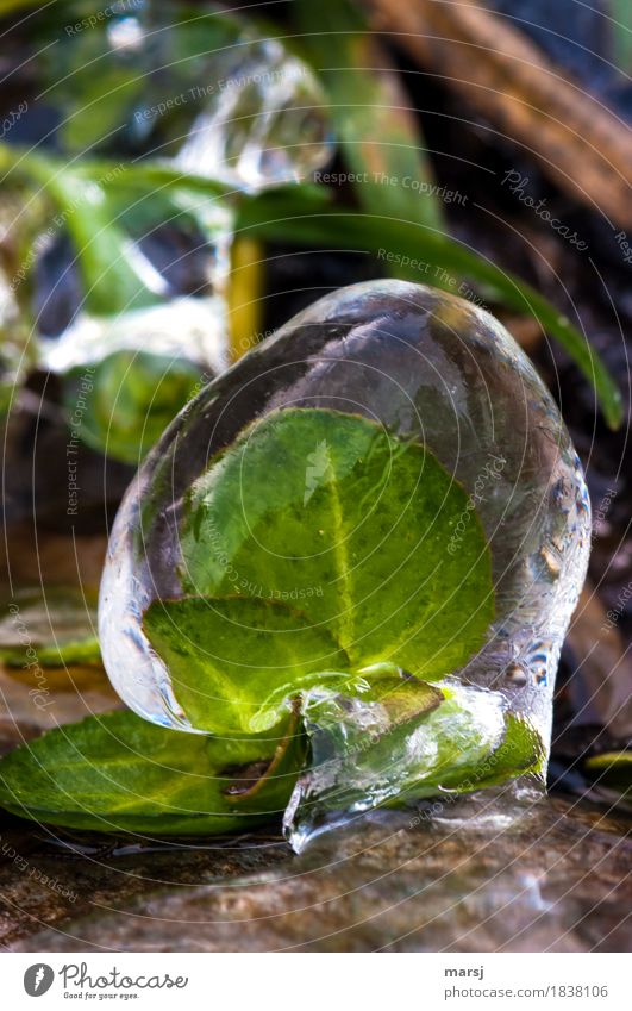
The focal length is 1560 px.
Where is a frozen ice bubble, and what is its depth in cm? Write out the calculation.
Location: (357, 553)
Opposite edges: (291, 838), (448, 295)
Span in pixels = √((448 − 291)² + (838 − 295)²) = 565 px
True span ≈ 3.9 cm
Distance from the camera = focal length × true span ÷ span in pixels = 1560 × 3.9 ÷ 565 = 10.8 cm
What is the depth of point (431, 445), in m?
0.106
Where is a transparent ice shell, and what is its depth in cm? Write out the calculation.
Location: (476, 447)
Opposite edges: (291, 837), (462, 304)
Span in pixels = √((462 − 291)² + (837 − 304)²) = 560 px
True span ≈ 3.9 cm
Distance from the camera = focal length × true span ÷ span in pixels = 1560 × 3.9 ÷ 560 = 10.9 cm
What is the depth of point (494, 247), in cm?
20.0
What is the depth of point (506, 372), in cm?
10.9
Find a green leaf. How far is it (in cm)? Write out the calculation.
Location: (433, 255)
Opposite edges: (251, 198), (619, 391)
Span in pixels = √((619 − 251)² + (391 − 198)²) = 416 px
True span ≈ 4.5 cm
Distance from the camera = focal length × true span ÷ span in pixels = 1560 × 4.5 ÷ 416 = 16.9 cm
